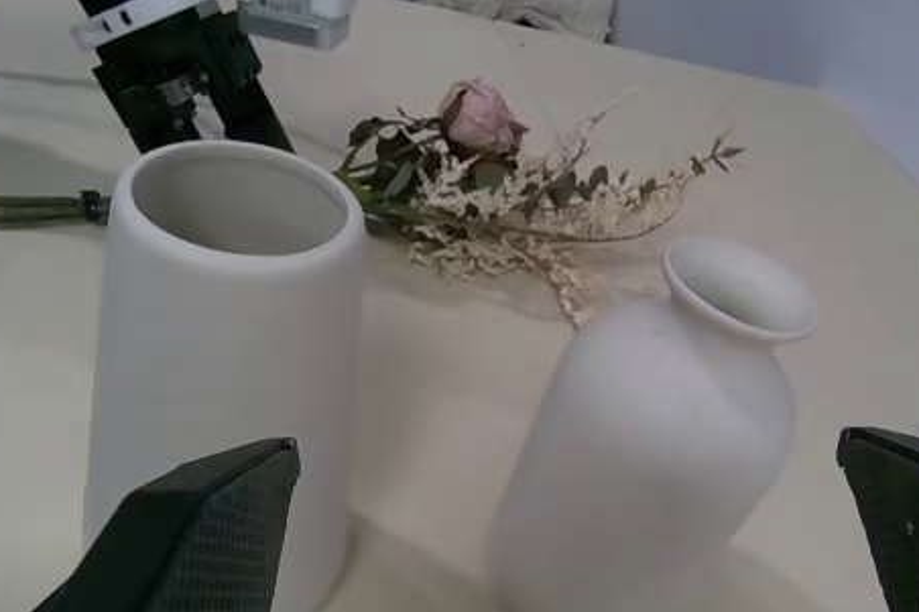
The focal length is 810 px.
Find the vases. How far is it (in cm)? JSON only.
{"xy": [224, 371], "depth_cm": 18.5}
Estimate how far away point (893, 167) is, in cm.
76.8
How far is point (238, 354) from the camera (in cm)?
18.4
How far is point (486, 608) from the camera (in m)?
0.284
